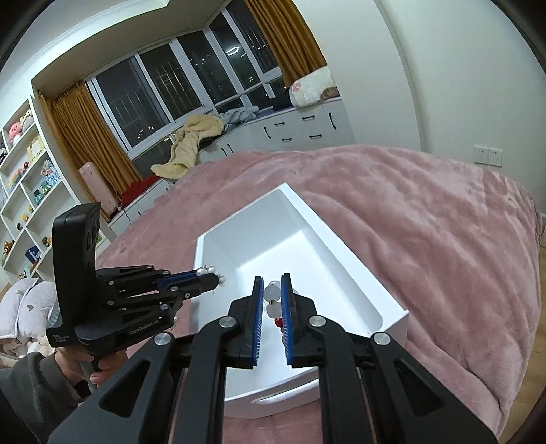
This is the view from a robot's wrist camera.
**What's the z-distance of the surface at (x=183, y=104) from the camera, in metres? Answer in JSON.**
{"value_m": 2.2}

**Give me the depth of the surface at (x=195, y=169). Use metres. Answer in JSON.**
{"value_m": 1.2}

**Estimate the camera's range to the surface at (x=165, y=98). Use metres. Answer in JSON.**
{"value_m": 2.0}

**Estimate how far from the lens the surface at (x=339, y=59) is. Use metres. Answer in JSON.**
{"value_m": 0.7}

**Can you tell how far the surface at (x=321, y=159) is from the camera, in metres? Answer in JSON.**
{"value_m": 0.6}

